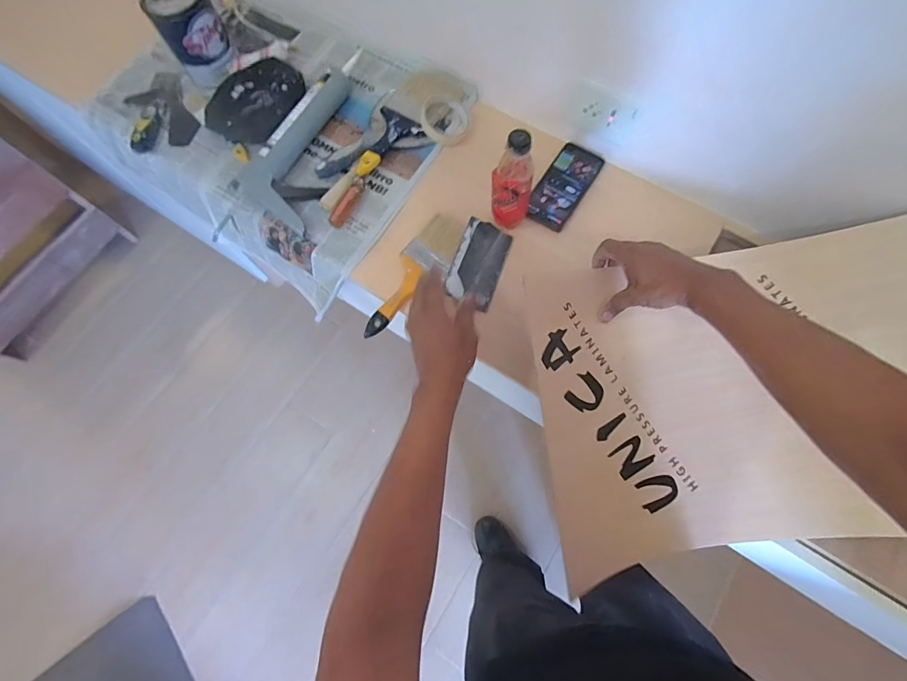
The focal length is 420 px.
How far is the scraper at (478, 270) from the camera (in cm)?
66.8
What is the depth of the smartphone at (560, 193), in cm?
71.9
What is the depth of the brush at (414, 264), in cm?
66.2
